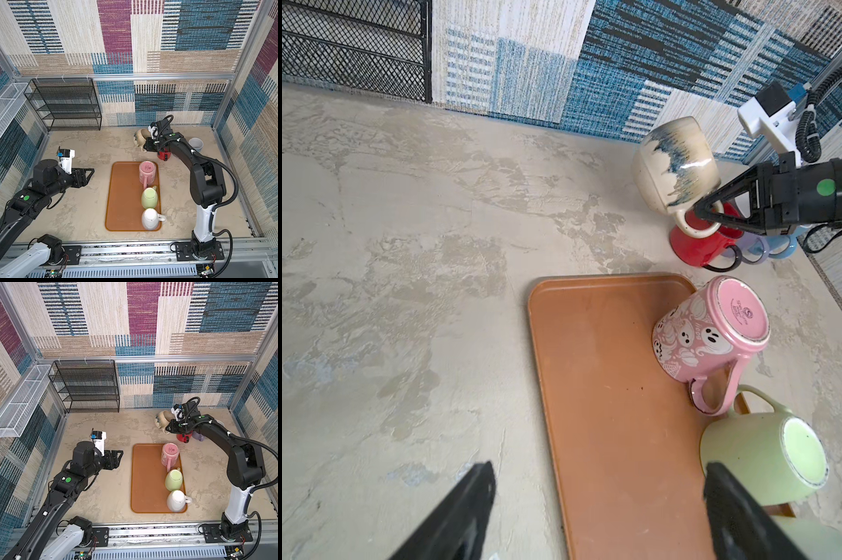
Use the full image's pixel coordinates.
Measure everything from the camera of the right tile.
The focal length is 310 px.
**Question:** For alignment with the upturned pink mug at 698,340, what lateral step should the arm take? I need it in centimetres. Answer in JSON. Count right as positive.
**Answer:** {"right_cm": 11}

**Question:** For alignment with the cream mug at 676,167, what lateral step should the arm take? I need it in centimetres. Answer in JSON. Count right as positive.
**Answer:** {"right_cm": 9}

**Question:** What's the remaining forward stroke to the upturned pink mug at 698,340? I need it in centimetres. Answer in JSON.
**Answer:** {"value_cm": 21}

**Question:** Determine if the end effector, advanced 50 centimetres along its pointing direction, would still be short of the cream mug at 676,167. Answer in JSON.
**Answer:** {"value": false}

